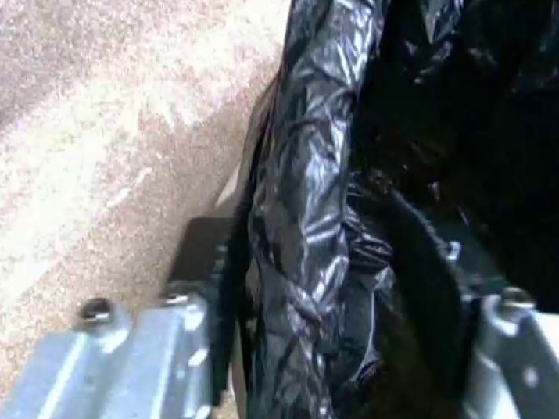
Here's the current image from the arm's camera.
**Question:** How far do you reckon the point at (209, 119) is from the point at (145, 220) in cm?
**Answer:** 8.7 cm or so.

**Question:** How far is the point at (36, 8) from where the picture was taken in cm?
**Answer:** Roughly 30.6 cm from the viewpoint.

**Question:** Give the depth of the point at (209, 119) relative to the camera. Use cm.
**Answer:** Its depth is about 34.7 cm.

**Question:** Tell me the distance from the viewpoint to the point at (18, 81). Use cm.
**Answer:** I'd say 29.9 cm.

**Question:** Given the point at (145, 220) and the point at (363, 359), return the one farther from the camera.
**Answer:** Looks like the point at (363, 359).

